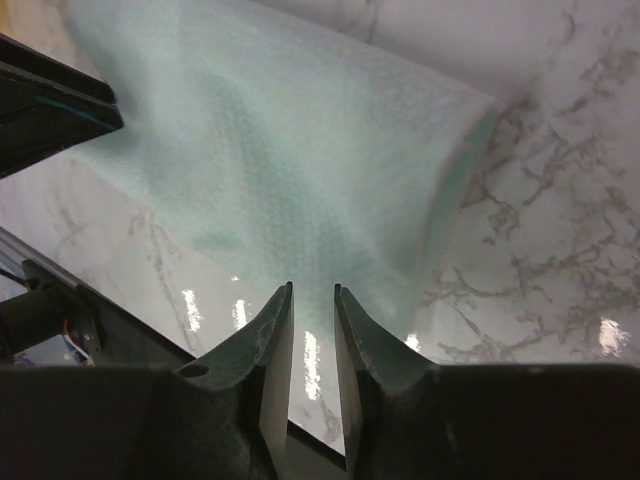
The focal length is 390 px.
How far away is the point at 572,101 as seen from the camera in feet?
0.383

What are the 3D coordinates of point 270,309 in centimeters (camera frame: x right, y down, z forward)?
(-1.4, 2.1, 11.8)

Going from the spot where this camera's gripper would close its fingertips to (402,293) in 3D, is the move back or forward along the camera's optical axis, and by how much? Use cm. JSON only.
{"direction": "forward", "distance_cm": 1.9}

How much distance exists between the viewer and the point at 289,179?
0.580 feet

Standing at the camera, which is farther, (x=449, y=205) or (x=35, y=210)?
(x=35, y=210)

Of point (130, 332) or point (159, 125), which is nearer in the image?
point (159, 125)

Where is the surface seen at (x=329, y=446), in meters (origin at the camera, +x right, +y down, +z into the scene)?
(0.007, 0.134, 0.254)

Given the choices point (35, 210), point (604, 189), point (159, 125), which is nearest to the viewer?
point (604, 189)

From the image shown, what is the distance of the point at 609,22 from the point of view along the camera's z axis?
0.348 feet

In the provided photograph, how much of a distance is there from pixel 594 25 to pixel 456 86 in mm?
39

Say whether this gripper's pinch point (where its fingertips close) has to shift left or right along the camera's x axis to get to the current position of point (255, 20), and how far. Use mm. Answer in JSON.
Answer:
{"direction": "left", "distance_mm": 24}

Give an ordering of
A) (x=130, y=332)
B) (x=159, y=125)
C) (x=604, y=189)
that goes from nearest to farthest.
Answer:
(x=604, y=189)
(x=159, y=125)
(x=130, y=332)

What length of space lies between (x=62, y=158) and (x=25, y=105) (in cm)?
18.8

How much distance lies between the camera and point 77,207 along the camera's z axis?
1.226ft

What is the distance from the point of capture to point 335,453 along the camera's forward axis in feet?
0.825

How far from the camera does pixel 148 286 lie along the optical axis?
0.336 meters

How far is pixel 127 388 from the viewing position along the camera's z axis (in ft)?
0.113

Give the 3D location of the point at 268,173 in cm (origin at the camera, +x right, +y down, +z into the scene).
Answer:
(-2.3, -3.1, 18.1)

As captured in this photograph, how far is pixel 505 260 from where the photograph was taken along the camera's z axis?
0.145 meters

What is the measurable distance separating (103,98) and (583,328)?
0.279m

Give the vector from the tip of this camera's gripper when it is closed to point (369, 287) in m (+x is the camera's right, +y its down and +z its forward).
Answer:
(0.025, 0.000, 0.023)

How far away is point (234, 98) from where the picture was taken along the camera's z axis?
17.6 cm

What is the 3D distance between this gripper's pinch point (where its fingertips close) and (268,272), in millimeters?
59

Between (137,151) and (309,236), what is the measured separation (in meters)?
0.129

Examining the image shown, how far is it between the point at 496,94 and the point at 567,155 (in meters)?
0.030

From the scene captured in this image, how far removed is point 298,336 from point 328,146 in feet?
0.408
